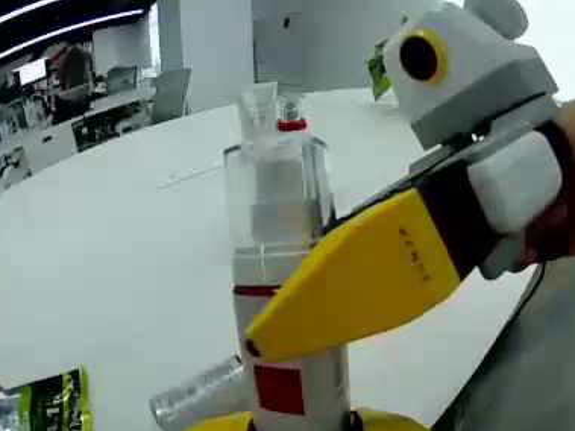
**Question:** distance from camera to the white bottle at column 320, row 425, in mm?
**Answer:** Around 77 millimeters.

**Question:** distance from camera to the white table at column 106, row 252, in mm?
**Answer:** Around 409 millimeters.

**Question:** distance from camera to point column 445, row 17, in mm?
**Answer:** Around 108 millimeters.

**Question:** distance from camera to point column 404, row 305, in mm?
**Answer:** Around 63 millimeters.

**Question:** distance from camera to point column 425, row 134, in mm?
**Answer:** Around 150 millimeters.

